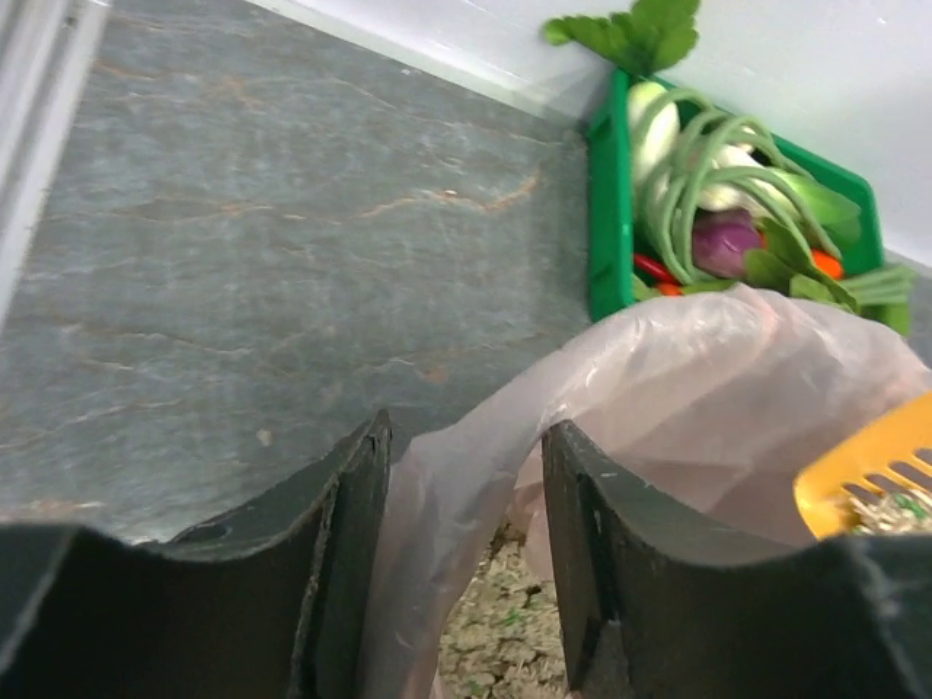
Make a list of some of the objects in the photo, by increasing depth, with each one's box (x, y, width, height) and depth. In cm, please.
- green plastic basket: [587, 70, 297, 250]; 46.4 cm
- green leafy vegetable: [789, 274, 48, 30]; 46.6 cm
- green leafy vegetable: [543, 0, 157, 77]; 47.0 cm
- green long bean: [631, 87, 208, 197]; 47.0 cm
- green leafy vegetable: [760, 218, 54, 51]; 47.1 cm
- green leafy vegetable: [632, 274, 29, 29]; 48.7 cm
- red chili pepper: [633, 253, 46, 32]; 49.6 cm
- purple eggplant: [692, 210, 71, 68]; 50.1 cm
- green leafy vegetable: [769, 167, 93, 82]; 57.5 cm
- orange carrot: [813, 250, 30, 30]; 59.3 cm

